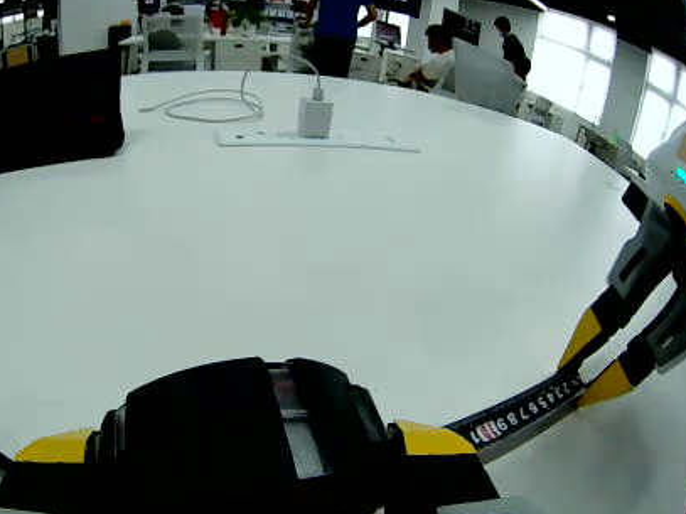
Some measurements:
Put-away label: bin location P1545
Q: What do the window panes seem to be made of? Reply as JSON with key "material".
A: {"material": "glass"}
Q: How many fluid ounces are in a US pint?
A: There are 16 US fluid ounces in a US pint.
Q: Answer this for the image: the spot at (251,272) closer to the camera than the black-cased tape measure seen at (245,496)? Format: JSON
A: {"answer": false}
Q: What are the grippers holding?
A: The grippers are holding a black tape measure, one at its case and the other at the end of its blade.
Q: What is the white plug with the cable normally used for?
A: Charging or powering devices
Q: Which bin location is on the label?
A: Bin P1545
